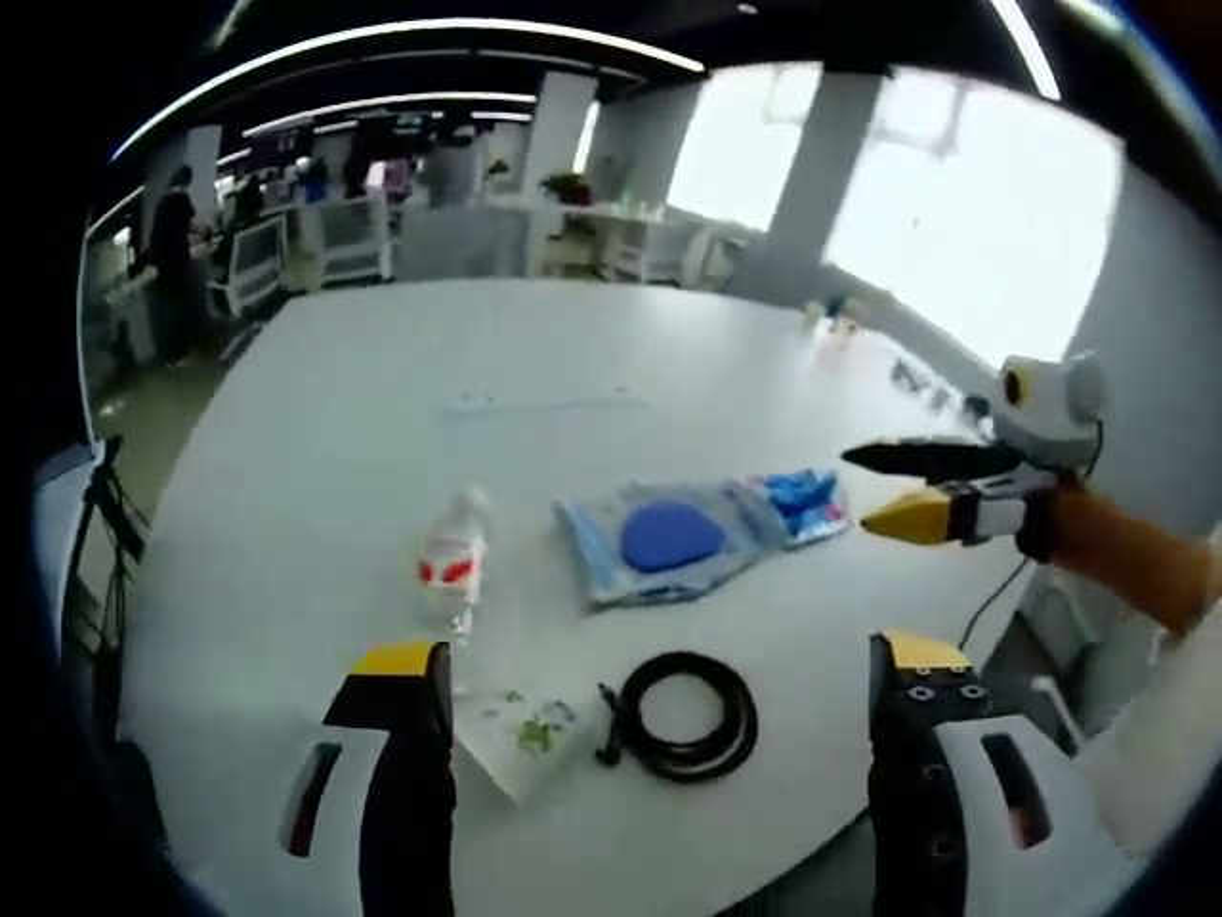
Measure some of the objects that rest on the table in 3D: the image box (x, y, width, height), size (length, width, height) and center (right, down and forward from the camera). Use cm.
1. white green packet: [454, 684, 155, 120]; [9.8, 6.9, 6.7]; [-4.8, 16.8, 21.5] cm
2. blue wipes package: [554, 470, 296, 138]; [35.9, 12.6, 2.9]; [13.2, 6.5, 41.7] cm

